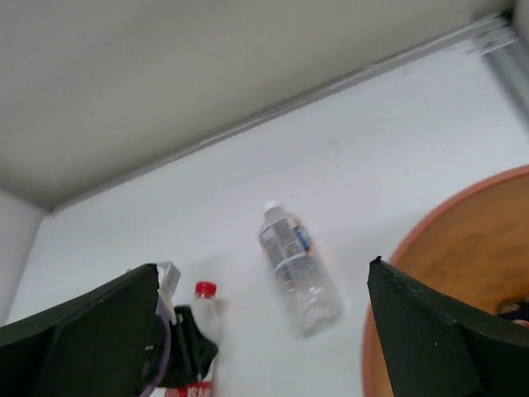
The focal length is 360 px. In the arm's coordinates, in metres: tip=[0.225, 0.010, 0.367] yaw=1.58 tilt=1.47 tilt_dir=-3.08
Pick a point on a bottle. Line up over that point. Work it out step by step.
Bottle: pixel (313, 305)
Spot straight below the gripper: (408, 389)
Offset right in the picture ≈ -0.090 m
Offset up in the picture ≈ 0.099 m
Picture right, in the arm's axes = (cos(yaw), sin(yaw)) = (cos(1.58), sin(1.58)) = (-0.009, 1.000)
Picture up, in the arm's axes = (-sin(yaw), cos(yaw)) = (-1.000, -0.009)
Move = offset right · picture right + offset up · picture up = -0.090 · (-0.009, 1.000) + 0.099 · (-1.000, -0.009) = (-0.098, -0.091) m
New position = tip + move = (0.225, 0.010) + (-0.098, -0.091) = (0.127, -0.081) m
Distance to move = √((-0.098)² + (-0.091)²) = 0.134 m
Lined up already (within 0.02 m)? 0.134 ≥ 0.02, so no
